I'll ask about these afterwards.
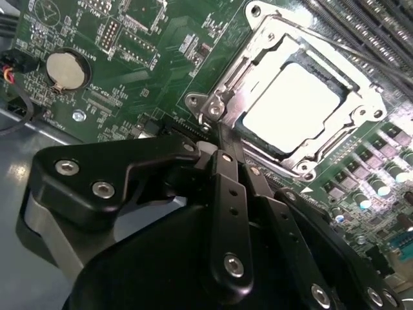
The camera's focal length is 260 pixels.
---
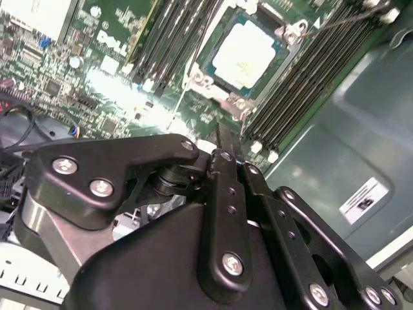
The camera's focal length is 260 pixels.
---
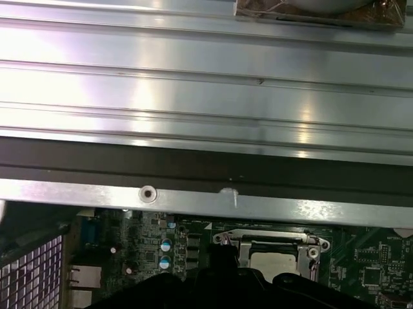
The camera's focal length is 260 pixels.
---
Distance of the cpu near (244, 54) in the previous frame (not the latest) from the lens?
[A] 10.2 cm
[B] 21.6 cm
B
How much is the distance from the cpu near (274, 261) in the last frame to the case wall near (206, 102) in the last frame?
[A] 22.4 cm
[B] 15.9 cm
B
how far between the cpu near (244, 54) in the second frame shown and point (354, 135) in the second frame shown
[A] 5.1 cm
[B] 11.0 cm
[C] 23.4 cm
B
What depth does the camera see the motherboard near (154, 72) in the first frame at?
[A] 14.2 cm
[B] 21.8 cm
A
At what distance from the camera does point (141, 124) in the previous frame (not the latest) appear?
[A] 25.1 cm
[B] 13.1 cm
A
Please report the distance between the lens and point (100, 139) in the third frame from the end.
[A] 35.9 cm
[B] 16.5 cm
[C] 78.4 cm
B
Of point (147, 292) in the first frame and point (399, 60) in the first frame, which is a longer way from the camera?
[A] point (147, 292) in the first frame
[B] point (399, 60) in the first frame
B
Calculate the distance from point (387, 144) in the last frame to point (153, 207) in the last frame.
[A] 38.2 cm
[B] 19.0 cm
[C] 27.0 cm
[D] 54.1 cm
C
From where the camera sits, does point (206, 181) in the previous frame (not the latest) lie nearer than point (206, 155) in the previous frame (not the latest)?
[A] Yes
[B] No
A
